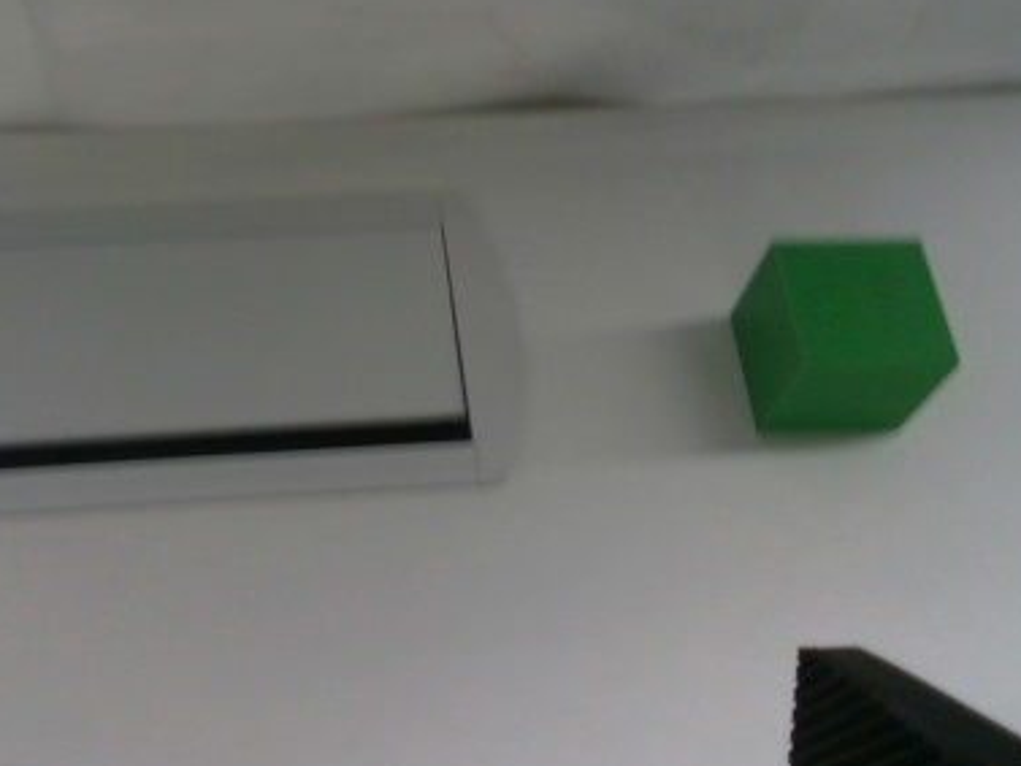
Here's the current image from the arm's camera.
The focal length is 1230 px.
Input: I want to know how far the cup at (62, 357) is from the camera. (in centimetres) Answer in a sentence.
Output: The camera can't see the cup from here.
Input: Where in the image do you see a green cube, and how far from the camera (in centimetres)?
Output: (846, 336), 39.6 cm
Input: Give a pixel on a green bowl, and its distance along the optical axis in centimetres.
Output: I can't spot any green bowl.
